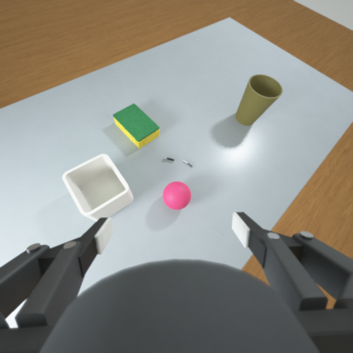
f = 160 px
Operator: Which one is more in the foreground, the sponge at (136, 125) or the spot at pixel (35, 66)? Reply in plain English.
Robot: That's the sponge at (136, 125).
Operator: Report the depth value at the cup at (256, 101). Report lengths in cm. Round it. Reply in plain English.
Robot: Its depth is about 38cm.
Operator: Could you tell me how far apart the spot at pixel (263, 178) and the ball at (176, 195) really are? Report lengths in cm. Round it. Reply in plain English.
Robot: About 23cm.
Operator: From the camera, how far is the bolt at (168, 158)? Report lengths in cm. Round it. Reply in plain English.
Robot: It's roughly 39cm from the lens.
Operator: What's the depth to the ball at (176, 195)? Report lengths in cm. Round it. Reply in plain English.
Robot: The camera is 30cm from the ball at (176, 195).
